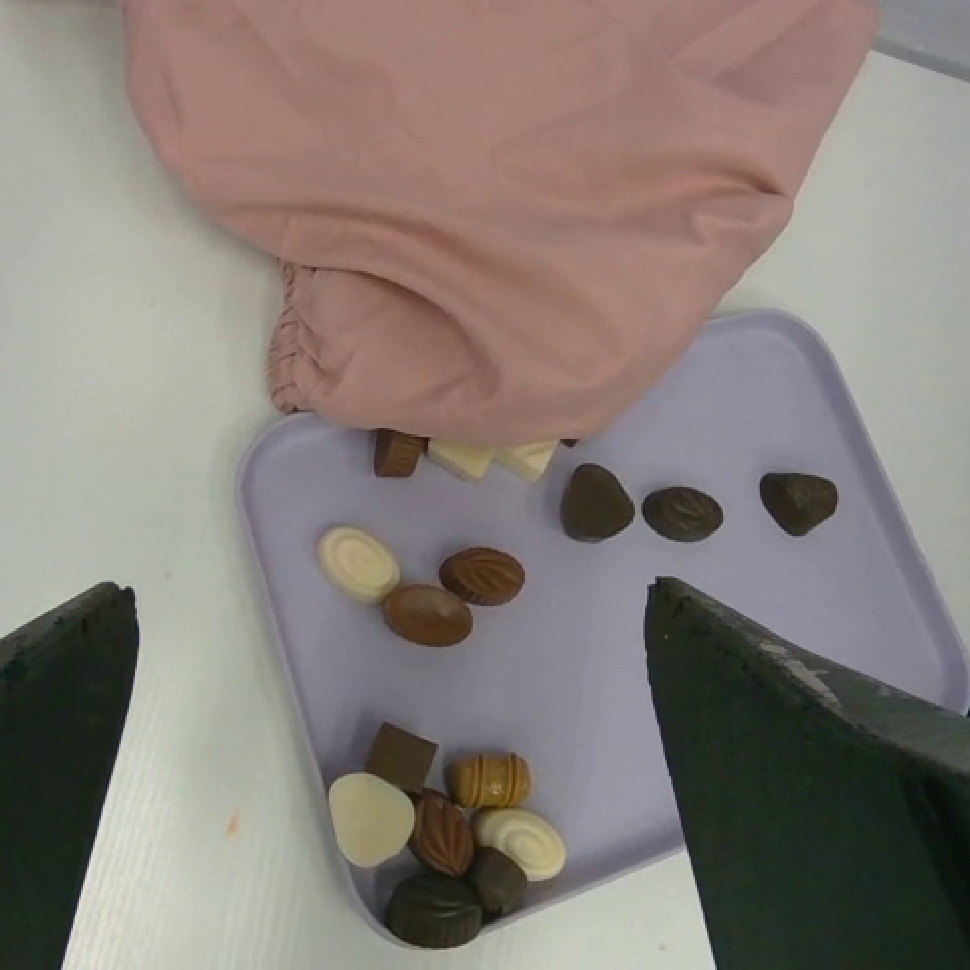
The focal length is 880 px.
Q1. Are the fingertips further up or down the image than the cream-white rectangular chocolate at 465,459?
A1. down

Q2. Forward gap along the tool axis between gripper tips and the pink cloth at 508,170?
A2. 28.3 cm

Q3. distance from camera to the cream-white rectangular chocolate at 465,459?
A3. 37.9 cm

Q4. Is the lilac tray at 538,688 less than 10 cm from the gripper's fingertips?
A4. no

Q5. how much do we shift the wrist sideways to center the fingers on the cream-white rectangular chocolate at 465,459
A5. right: 3.2 cm

